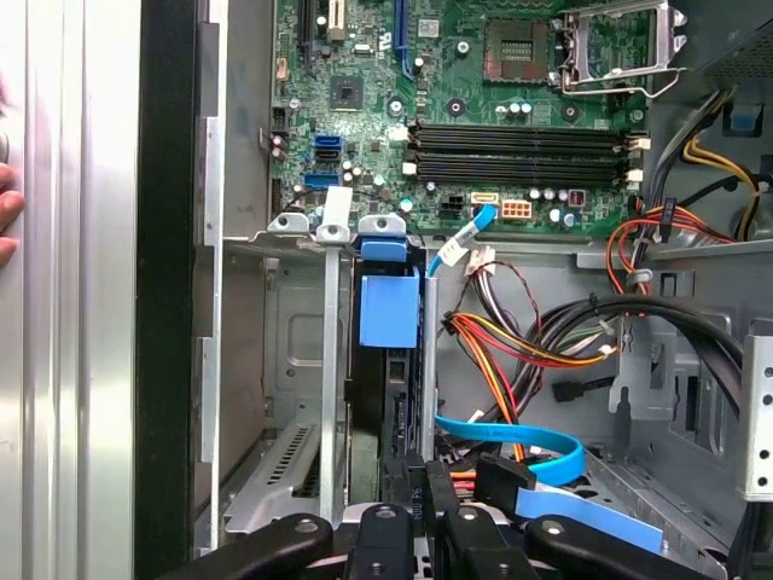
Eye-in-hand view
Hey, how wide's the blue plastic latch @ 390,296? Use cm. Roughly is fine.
2 cm
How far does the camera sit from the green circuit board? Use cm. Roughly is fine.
31 cm
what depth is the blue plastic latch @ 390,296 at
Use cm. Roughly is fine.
18 cm
